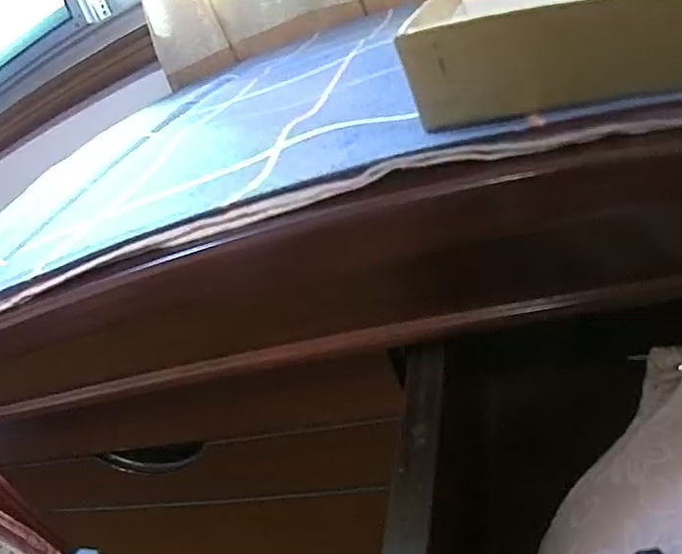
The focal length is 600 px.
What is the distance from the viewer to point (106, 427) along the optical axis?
29.5 centimetres

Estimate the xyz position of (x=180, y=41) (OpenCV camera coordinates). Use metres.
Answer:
(-0.208, -0.316, 0.726)

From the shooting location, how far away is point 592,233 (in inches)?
5.97

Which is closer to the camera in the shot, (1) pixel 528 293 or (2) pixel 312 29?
(1) pixel 528 293

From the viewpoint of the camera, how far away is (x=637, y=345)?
0.892 ft

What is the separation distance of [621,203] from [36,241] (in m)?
0.257

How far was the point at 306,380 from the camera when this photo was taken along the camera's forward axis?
249 mm

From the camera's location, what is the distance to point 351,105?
0.246 meters

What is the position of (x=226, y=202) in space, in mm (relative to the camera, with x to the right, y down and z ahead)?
(-36, -24, 185)

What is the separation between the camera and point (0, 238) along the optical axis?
1.121 feet

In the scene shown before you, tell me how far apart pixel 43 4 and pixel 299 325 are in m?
0.943

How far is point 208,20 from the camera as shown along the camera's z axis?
27.81 inches

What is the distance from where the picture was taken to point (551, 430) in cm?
24.8

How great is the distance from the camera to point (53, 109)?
0.838 m

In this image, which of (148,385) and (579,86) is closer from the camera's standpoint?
(579,86)

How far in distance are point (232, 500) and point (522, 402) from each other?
0.168m

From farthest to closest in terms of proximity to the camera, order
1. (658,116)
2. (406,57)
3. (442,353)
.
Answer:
(442,353), (406,57), (658,116)

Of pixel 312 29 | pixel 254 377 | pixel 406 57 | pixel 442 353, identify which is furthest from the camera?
pixel 312 29

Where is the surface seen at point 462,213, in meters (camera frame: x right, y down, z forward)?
(0.031, -0.017, 0.154)

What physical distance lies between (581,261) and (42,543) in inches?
19.18

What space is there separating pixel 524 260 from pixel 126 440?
0.233m

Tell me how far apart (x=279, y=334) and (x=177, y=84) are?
67.0 centimetres

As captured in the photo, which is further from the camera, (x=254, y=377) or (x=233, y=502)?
(x=233, y=502)
